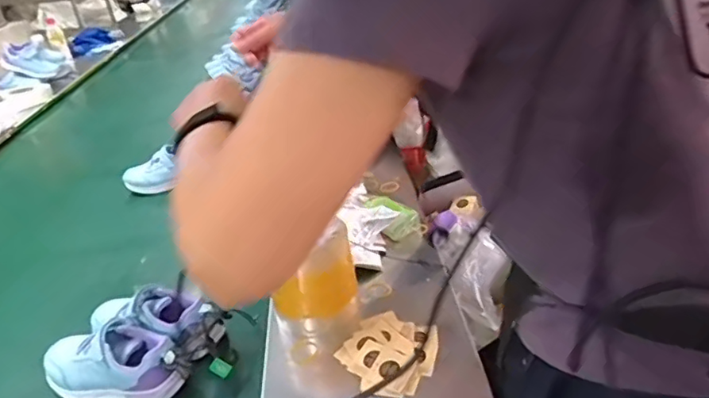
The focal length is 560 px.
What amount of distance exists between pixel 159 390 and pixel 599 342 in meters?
0.479

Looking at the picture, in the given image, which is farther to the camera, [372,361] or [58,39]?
[58,39]

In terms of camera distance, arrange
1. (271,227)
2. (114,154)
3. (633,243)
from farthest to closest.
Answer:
(114,154), (633,243), (271,227)

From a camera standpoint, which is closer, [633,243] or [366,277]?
[633,243]

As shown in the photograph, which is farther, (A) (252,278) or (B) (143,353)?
(B) (143,353)

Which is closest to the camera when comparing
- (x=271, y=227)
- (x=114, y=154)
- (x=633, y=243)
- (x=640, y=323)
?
(x=271, y=227)

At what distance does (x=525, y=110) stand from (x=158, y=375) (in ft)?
1.706

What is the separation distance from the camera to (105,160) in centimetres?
139.9

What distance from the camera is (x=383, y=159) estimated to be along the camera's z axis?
3.759 feet

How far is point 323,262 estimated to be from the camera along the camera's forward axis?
0.669m

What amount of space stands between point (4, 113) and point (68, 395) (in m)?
1.304

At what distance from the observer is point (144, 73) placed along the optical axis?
90.67 inches

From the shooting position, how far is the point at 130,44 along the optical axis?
2526 millimetres

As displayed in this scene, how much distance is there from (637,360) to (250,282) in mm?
293

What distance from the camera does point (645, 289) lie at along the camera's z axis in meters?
0.389

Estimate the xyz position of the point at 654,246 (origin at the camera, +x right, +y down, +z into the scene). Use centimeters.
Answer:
(20.2, 3.3, 36.8)

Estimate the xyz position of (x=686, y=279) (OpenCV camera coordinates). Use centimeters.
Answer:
(23.4, 5.7, 38.4)

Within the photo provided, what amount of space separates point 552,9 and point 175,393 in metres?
0.569

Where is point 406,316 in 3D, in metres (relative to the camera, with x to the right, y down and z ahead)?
(0.069, 0.155, 0.748)

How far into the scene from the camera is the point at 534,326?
48.0 centimetres

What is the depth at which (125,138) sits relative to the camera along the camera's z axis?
59.30 inches

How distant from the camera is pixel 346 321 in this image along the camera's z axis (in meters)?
0.692

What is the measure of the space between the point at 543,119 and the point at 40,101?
5.916 ft
